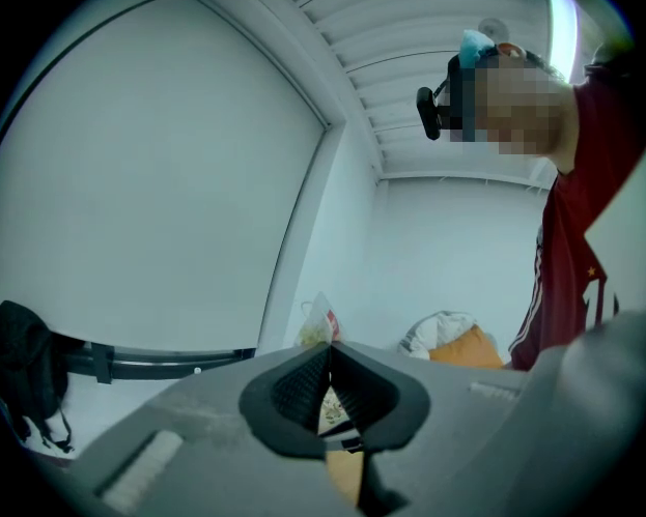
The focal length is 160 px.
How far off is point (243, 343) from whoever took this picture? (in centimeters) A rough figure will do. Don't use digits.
eighty-four centimetres
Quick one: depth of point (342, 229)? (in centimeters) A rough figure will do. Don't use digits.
one hundred twenty-seven centimetres
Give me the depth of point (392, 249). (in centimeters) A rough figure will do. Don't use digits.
one hundred sixty-seven centimetres
